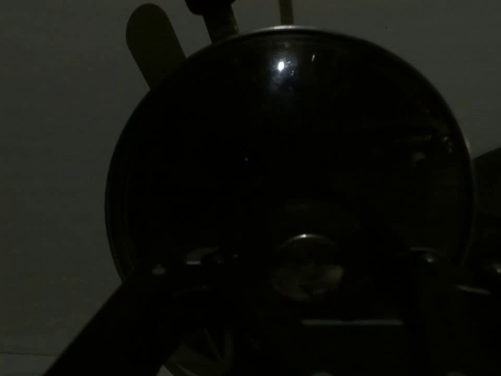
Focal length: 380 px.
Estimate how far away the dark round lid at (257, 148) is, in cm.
19.5
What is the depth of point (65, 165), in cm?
32.8
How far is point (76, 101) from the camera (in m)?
0.309
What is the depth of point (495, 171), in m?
0.315
